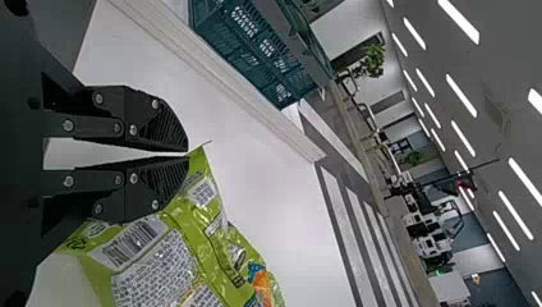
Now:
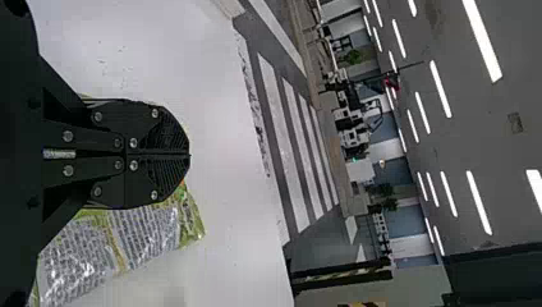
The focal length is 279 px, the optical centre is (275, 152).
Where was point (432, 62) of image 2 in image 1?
[511, 159]
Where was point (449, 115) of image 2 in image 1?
out of view
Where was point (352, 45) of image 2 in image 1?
[411, 147]
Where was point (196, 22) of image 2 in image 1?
[289, 177]
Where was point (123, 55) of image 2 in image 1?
[244, 231]
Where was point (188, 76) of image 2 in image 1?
[288, 233]
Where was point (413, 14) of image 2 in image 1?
[474, 115]
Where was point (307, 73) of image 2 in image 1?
[369, 179]
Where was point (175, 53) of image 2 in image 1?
[278, 213]
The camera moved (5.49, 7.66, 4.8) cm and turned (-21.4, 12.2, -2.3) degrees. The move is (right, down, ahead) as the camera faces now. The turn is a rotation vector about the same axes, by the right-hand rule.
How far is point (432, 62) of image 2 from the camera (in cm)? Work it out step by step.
Same point in image 1: (511, 159)
Lens distortion: small
Without the rotation = (511, 159) rotated by (21.4, -12.2, 2.3) degrees = (434, 65)
Disparity in y = 65 - 62 = 3 px, too small to triangulate
Estimated depth ≈ 583.4 cm
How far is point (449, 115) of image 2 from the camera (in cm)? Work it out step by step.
Same point in image 1: out of view, so can't triangulate
Estimated depth ≈ 573.3 cm
